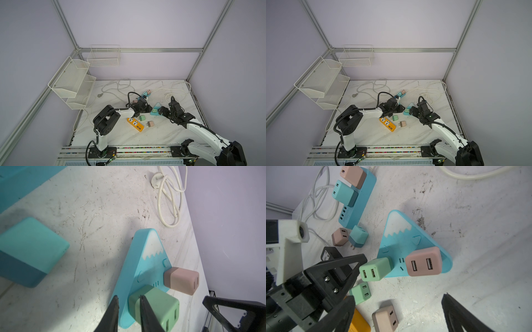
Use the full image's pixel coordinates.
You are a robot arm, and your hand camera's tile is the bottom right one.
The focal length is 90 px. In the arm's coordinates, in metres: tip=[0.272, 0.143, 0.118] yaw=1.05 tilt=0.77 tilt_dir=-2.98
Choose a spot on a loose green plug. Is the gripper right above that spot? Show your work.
Loose green plug: at (361, 293)
Going straight down, the gripper lands at: (423, 278)
Error right in the picture ≈ -0.145 m
Error up in the picture ≈ -0.043 m
Picture right, in the arm's axes = (cos(yaw), sin(yaw)) = (cos(1.05), sin(1.05)) = (0.498, 0.867)
Picture up, in the arm's axes = (-sin(yaw), cos(yaw)) = (-0.867, 0.498)
Move = error right × picture right + error up × picture up = -0.145 × (0.498, 0.867) + (-0.043) × (-0.867, 0.498) = (-0.035, -0.147) m
New position = tip + move = (0.272, 0.143) + (-0.035, -0.147) = (0.237, -0.004) m
Distance to move = √((-0.035)² + (-0.147)²) = 0.151 m
Lined up (within 0.02 m)? 0.151 ≥ 0.02, so no
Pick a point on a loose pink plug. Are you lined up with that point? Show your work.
Loose pink plug: at (385, 318)
Going straight down, the gripper lands at: (423, 278)
Error right in the picture ≈ -0.072 m
Error up in the picture ≈ -0.076 m
Picture right, in the arm's axes = (cos(yaw), sin(yaw)) = (cos(1.05), sin(1.05)) = (0.498, 0.867)
Picture up, in the arm's axes = (-sin(yaw), cos(yaw)) = (-0.867, 0.498)
Move = error right × picture right + error up × picture up = -0.072 × (0.498, 0.867) + (-0.076) × (-0.867, 0.498) = (0.030, -0.100) m
New position = tip + move = (0.272, 0.143) + (0.030, -0.100) = (0.302, 0.043) m
Distance to move = √(0.030² + (-0.100)²) = 0.104 m
Lined up (within 0.02 m)? 0.104 ≥ 0.02, so no
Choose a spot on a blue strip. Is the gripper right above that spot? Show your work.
Blue strip: at (358, 206)
Going straight down, the gripper lands at: (423, 278)
Error right in the picture ≈ -0.169 m
Error up in the picture ≈ 0.172 m
Picture right, in the arm's axes = (cos(yaw), sin(yaw)) = (cos(1.05), sin(1.05)) = (0.498, 0.867)
Picture up, in the arm's axes = (-sin(yaw), cos(yaw)) = (-0.867, 0.498)
Move = error right × picture right + error up × picture up = -0.169 × (0.498, 0.867) + 0.172 × (-0.867, 0.498) = (-0.233, -0.061) m
New position = tip + move = (0.272, 0.143) + (-0.233, -0.061) = (0.039, 0.082) m
Distance to move = √((-0.233)² + (-0.061)²) = 0.241 m
Lined up (within 0.02 m)? 0.241 ≥ 0.02, so no
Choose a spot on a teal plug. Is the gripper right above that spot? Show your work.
Teal plug: at (343, 193)
Going straight down, the gripper lands at: (423, 278)
Error right in the picture ≈ -0.165 m
Error up in the picture ≈ 0.182 m
Picture right, in the arm's axes = (cos(yaw), sin(yaw)) = (cos(1.05), sin(1.05)) = (0.498, 0.867)
Picture up, in the arm's axes = (-sin(yaw), cos(yaw)) = (-0.867, 0.498)
Move = error right × picture right + error up × picture up = -0.165 × (0.498, 0.867) + 0.182 × (-0.867, 0.498) = (-0.240, -0.052) m
New position = tip + move = (0.272, 0.143) + (-0.240, -0.052) = (0.032, 0.091) m
Distance to move = √((-0.240)² + (-0.052)²) = 0.246 m
Lined up (within 0.02 m)? 0.246 ≥ 0.02, so no
